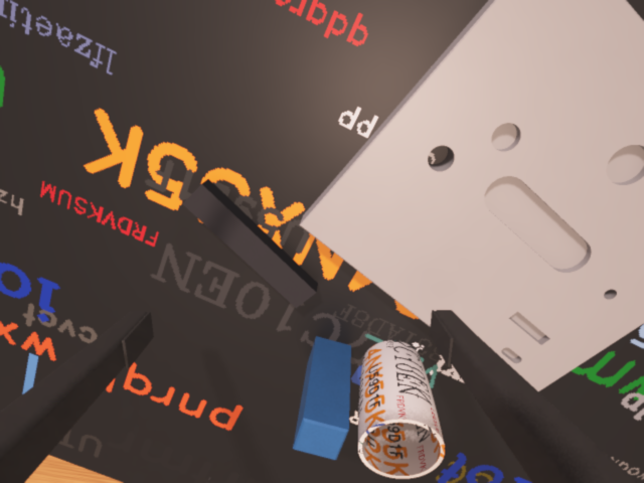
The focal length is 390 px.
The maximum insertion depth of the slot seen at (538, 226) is 3 millimetres.
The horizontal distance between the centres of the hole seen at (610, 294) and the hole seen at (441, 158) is 91 millimetres.
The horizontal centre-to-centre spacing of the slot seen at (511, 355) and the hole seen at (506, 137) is 97 millimetres.
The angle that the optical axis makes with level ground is 65 degrees.
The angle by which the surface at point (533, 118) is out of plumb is 90 degrees.
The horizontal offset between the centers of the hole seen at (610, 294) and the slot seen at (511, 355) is 46 millimetres.
